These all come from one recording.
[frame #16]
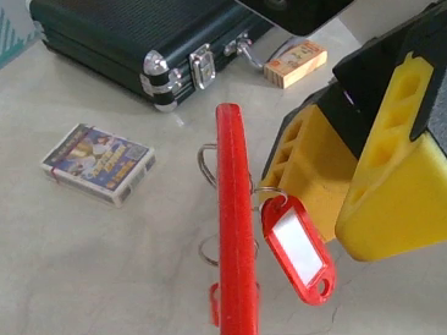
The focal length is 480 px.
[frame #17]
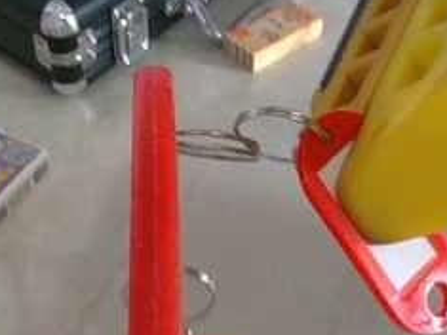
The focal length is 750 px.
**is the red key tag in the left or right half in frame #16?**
Right

